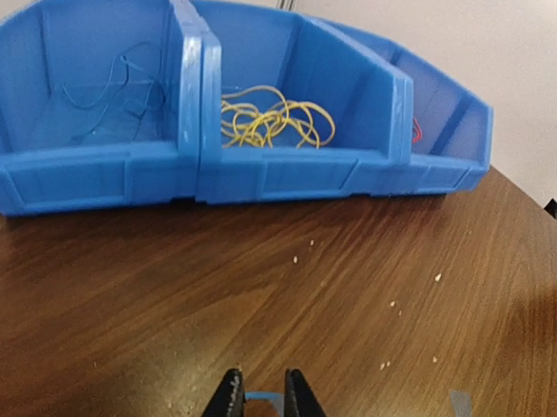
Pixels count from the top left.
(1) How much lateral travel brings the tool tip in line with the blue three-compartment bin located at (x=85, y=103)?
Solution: left: 18.9 centimetres
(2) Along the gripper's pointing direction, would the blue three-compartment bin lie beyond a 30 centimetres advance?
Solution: no
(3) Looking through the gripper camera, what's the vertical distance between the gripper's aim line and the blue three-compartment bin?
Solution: up: 7.8 centimetres
